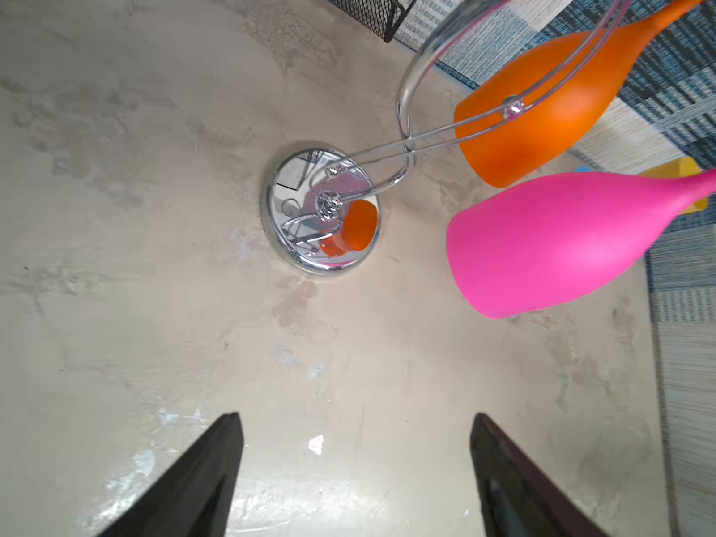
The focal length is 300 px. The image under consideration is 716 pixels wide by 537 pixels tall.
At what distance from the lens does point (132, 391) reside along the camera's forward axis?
263 millimetres

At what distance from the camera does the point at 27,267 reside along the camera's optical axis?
0.802ft

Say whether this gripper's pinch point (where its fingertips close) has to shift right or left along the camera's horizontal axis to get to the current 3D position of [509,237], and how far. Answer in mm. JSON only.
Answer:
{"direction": "right", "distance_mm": 97}

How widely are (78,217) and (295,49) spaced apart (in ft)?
1.00

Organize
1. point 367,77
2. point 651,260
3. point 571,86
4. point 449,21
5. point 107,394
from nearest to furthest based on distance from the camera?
1. point 449,21
2. point 571,86
3. point 107,394
4. point 367,77
5. point 651,260

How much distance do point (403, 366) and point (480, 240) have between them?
0.742 ft

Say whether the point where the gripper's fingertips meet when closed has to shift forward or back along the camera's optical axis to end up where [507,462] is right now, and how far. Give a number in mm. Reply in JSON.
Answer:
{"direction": "back", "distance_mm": 17}

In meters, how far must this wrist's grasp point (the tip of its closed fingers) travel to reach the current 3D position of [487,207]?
0.17

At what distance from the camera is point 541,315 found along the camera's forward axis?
1.691 ft

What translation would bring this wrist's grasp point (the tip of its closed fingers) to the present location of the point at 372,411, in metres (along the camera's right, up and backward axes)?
(0.019, -0.108, -0.262)

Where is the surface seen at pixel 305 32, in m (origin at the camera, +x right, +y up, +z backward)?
(-0.070, 0.296, -0.394)

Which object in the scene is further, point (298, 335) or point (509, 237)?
point (298, 335)

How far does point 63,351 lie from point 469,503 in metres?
0.47

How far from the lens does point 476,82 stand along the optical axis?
1.794ft

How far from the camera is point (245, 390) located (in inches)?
11.89

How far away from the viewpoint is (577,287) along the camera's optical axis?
17.8cm

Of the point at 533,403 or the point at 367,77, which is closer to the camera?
the point at 367,77

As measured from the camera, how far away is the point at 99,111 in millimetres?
281

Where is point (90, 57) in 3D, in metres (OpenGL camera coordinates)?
(-0.261, 0.193, -0.284)

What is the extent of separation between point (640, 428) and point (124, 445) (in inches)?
32.49

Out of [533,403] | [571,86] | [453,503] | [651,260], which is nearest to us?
[571,86]

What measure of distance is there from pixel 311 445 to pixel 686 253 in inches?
35.61

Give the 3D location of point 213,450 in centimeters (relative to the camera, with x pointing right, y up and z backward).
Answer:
(-3.6, -4.3, -7.6)

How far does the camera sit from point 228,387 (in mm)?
296

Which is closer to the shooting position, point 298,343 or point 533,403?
point 298,343

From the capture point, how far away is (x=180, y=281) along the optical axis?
291 millimetres

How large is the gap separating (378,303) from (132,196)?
0.28 m
